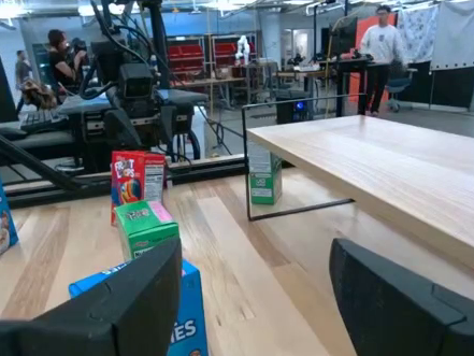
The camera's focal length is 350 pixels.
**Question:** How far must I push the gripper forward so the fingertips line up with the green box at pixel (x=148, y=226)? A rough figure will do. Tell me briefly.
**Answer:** Approximately 17 cm.

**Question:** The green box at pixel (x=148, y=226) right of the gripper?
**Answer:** Nope.

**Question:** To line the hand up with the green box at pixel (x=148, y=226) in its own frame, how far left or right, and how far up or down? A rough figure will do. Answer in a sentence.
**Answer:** Shift 8 cm left and 7 cm down.

